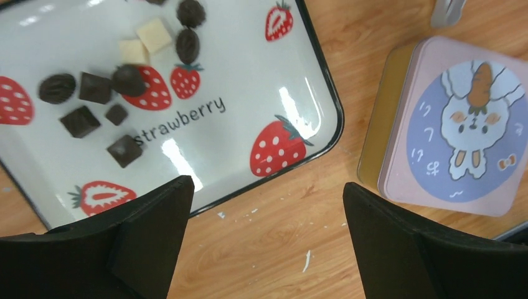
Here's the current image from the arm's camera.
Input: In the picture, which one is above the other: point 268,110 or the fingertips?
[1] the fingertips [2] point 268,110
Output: 2
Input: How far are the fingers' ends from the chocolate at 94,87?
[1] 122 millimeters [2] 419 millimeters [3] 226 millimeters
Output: 3
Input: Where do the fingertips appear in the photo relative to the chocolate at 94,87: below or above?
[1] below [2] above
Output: 1
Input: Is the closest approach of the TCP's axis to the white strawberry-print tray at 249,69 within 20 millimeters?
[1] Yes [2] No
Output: 2
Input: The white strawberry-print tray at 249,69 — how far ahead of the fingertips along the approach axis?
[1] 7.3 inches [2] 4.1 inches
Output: 1
